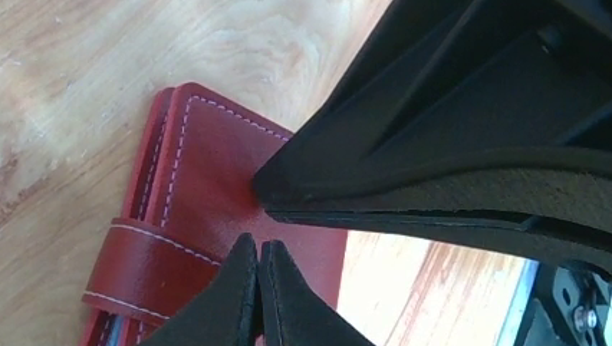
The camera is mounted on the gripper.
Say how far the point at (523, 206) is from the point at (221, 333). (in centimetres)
5.6 centimetres
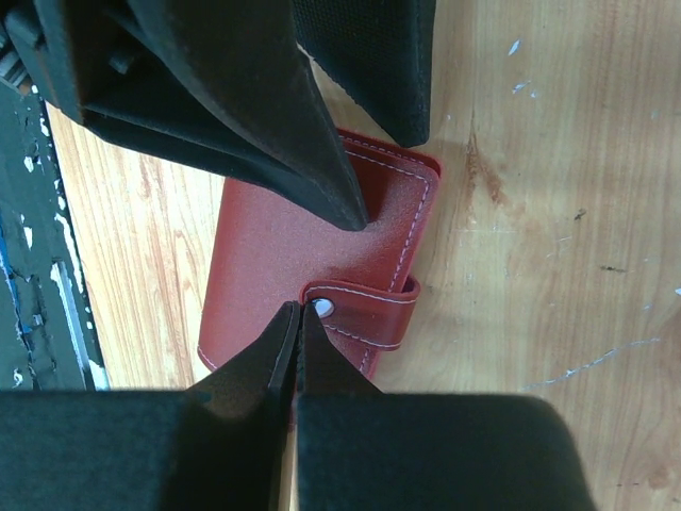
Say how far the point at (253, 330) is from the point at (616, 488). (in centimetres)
13.5 centimetres
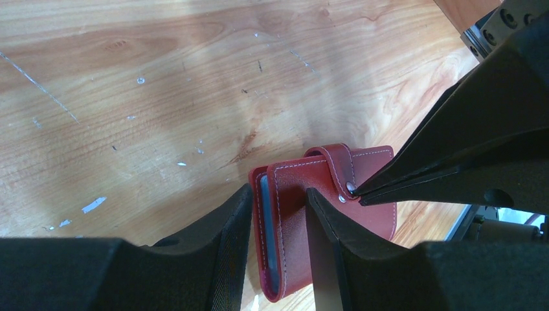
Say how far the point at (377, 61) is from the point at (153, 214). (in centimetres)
20.3 centimetres
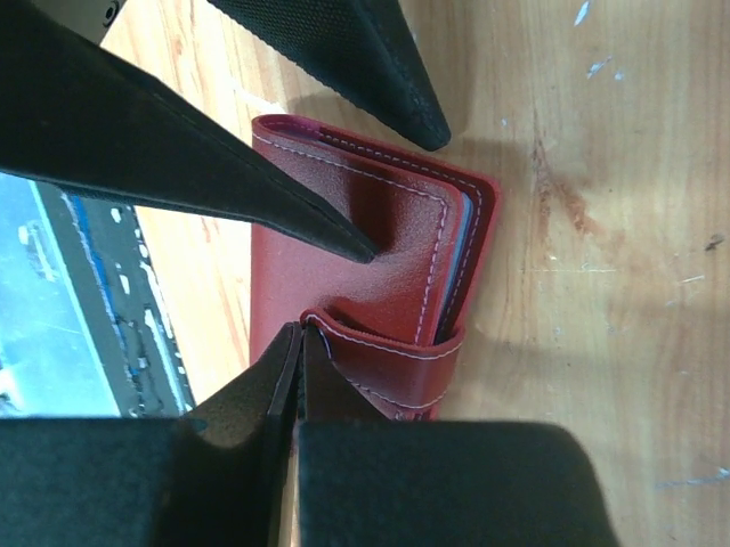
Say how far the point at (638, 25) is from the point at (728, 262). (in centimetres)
4.8 centimetres
